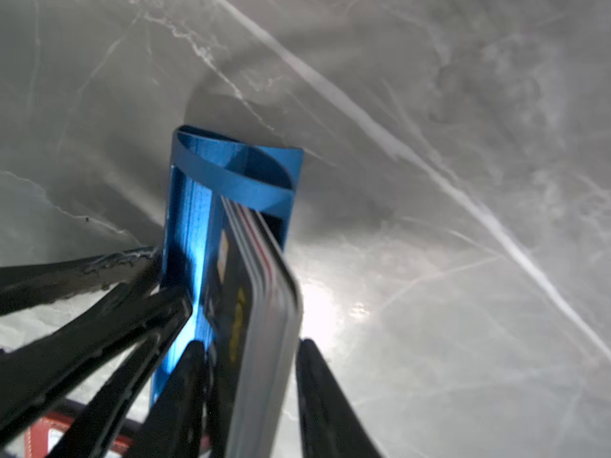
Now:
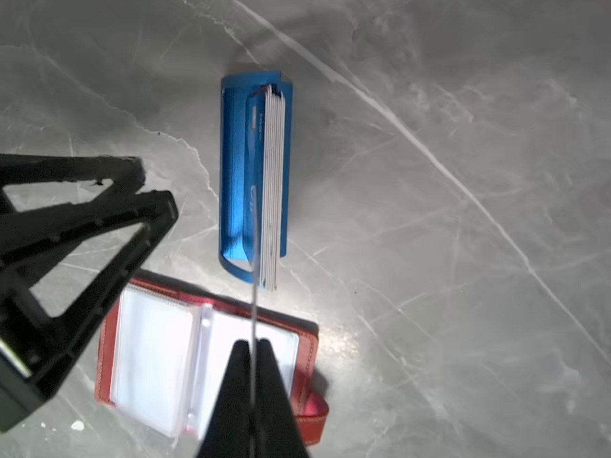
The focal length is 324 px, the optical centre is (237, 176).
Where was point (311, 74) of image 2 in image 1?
[352, 141]
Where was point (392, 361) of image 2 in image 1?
out of view
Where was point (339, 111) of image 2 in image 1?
[399, 208]
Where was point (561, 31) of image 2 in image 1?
out of view
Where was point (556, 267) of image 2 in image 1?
out of view
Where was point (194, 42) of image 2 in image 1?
[138, 71]
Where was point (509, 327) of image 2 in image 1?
out of view
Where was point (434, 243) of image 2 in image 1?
[533, 410]
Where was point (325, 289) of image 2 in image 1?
hidden
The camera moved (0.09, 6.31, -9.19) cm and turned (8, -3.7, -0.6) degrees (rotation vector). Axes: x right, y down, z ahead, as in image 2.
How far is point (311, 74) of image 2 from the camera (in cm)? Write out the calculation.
Same point in image 1: (352, 141)
Lens distortion: small, but non-square pixels can throw off triangulation
Depth by eye ≈ 19.9 cm
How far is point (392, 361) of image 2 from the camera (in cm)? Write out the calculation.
Same point in image 1: out of view, so can't triangulate
Depth by eye ≈ 20.9 cm
